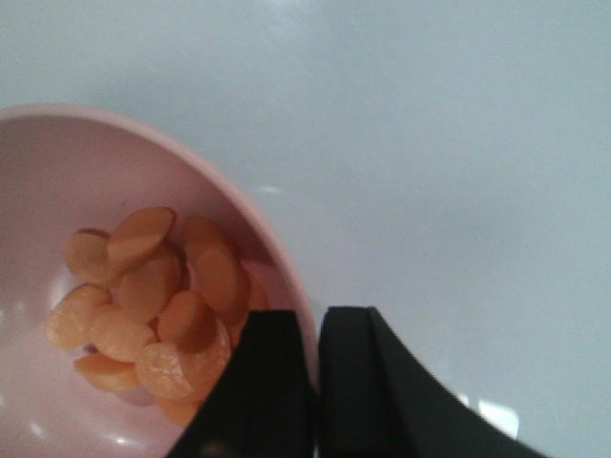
Input: If I'm looking through this camera, how far away is the spot at pixel (494, 72), in millimeters?
Output: ~189mm.
Input: Compute the depth of the spot at pixel (410, 400) in camera coordinates. Report lengths in millimeters.
Output: ~78mm.
Input: Estimate the camera's range to the spot at pixel (551, 234). Report lengths in millimeters.
Output: ~184mm.
Input: Need depth of the spot at pixel (413, 360) from the camera. Report lengths in millimeters.
Output: ~90mm.
Input: Quick check: how far is the spot at pixel (42, 246) from the spot at pixel (563, 307), in millimeters?
Output: ~188mm.
Input: How far into the scene is the spot at pixel (563, 307), counting from the camera, in millimeters?
Output: ~182mm.
